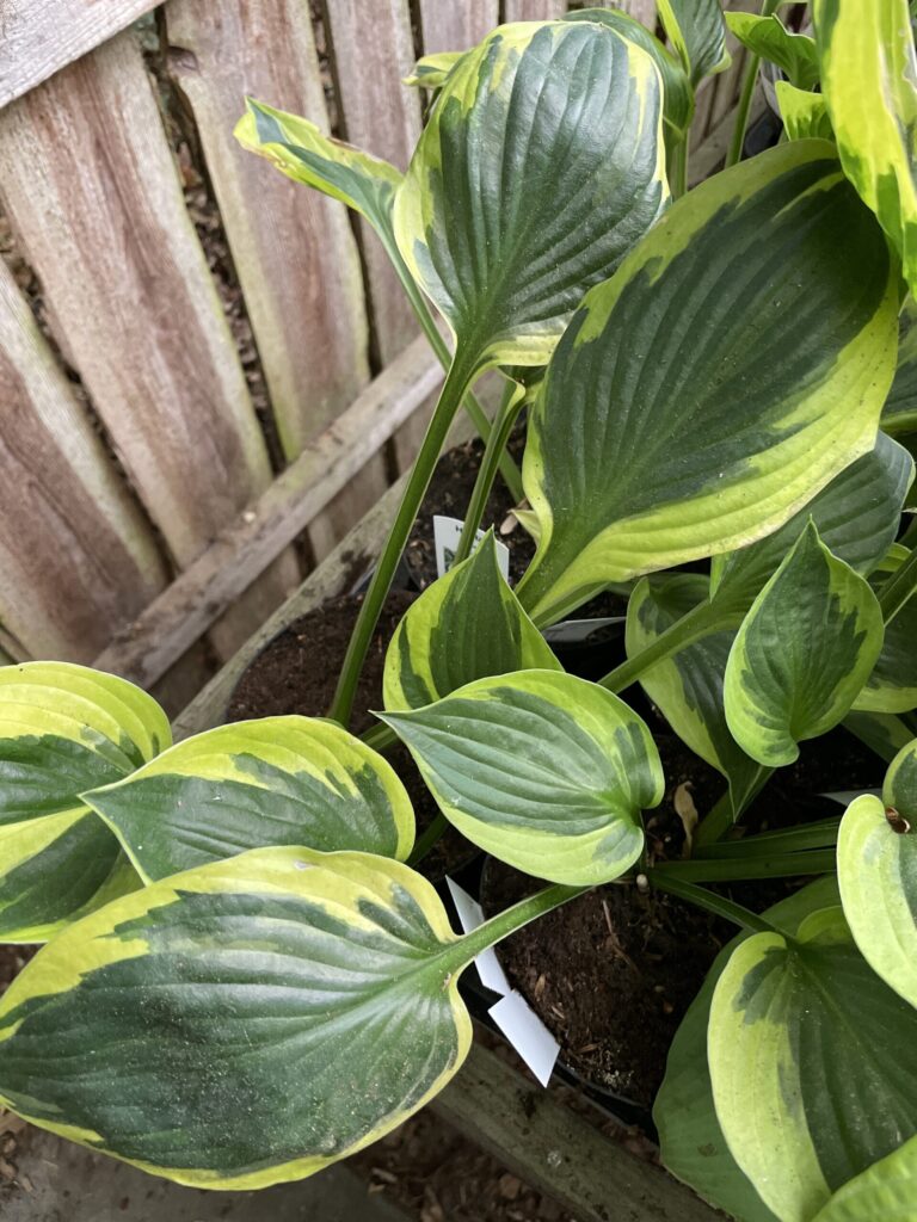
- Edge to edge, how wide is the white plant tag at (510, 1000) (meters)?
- 0.016 meters
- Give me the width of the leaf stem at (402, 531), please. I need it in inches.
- 0.4 inches
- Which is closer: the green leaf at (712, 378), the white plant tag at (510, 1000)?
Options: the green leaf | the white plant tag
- the green leaf
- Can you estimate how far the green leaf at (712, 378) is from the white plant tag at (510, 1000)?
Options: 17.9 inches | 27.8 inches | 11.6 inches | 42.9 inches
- 11.6 inches
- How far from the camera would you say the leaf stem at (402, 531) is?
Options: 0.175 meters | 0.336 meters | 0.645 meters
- 0.645 meters
